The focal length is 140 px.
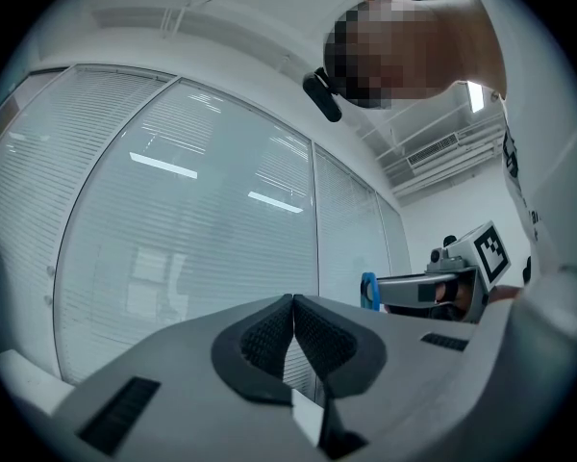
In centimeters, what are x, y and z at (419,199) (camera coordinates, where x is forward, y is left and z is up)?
(192.1, -222.5, 51.1)

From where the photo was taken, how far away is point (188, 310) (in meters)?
0.38

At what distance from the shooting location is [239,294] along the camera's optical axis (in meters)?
0.49

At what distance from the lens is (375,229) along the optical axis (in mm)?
1251

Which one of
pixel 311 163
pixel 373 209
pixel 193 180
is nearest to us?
pixel 193 180

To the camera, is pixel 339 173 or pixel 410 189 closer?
pixel 339 173

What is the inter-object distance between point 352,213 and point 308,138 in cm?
67.4

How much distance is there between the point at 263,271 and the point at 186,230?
318 mm

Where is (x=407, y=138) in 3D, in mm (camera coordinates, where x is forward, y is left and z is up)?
(1658, -1892, 1467)

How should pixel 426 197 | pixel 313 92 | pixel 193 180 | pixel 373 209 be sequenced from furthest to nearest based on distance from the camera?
pixel 426 197 → pixel 373 209 → pixel 193 180 → pixel 313 92

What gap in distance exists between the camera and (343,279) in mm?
805

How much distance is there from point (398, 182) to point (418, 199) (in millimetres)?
471

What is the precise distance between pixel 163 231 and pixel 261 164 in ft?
1.72

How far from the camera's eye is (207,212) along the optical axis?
0.49 meters

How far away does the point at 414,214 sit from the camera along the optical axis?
194.3 centimetres

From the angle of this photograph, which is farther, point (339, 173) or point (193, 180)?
point (339, 173)

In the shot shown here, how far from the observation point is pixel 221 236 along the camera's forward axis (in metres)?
0.50

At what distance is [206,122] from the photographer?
0.55 m

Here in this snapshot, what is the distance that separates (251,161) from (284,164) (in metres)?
0.20

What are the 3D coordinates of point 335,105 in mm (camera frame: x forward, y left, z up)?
(176, -72, 196)

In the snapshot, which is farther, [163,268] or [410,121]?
[410,121]

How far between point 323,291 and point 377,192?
1.49m

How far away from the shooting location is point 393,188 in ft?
6.81
